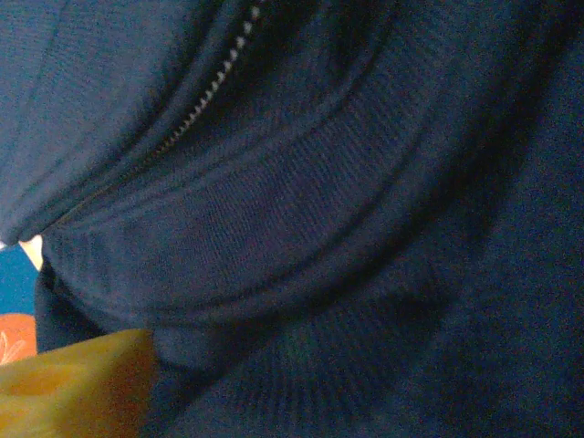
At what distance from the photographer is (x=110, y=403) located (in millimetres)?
73

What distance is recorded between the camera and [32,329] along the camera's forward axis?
66.6 cm

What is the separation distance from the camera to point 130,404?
81mm

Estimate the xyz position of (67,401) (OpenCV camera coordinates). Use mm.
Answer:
(-37, 31, 60)

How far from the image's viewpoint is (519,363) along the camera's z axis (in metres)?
0.07

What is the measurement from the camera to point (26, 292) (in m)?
0.68

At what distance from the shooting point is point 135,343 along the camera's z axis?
83 millimetres

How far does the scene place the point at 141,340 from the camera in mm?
86

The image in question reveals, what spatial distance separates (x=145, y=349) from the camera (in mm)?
88

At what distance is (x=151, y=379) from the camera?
92 millimetres
